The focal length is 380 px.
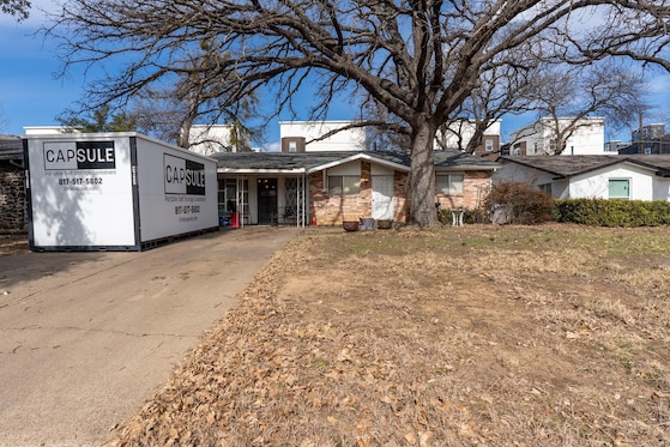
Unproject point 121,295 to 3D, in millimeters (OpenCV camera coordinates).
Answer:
(-3233, 1088, 5552)

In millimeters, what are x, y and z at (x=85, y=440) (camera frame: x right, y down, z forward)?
(-1583, 1375, 2322)

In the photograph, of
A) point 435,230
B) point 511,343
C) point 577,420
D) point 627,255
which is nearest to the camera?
point 577,420

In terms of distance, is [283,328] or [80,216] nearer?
[283,328]

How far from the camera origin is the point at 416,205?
13986 mm

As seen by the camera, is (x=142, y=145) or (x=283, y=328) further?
(x=142, y=145)

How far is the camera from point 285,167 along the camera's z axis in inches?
634

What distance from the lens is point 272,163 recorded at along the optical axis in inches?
669

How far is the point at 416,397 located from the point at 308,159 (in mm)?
16521

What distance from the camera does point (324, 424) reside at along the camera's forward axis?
244 cm

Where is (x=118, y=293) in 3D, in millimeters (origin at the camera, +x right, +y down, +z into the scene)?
(-3359, 1075, 5671)

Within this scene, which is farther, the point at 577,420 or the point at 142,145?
the point at 142,145

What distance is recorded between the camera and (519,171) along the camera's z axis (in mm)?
23600

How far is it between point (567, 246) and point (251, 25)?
9359 mm

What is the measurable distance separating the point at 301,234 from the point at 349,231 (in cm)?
170

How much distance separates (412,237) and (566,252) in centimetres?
382

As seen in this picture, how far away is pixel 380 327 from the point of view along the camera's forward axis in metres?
4.05

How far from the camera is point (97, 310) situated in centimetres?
484

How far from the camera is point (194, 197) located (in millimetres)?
12656

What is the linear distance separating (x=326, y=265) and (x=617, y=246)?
23.8 feet

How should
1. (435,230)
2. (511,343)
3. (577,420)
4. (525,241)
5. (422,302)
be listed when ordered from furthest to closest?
(435,230), (525,241), (422,302), (511,343), (577,420)

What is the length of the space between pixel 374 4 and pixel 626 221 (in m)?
13.4

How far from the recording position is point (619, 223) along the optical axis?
16.1m
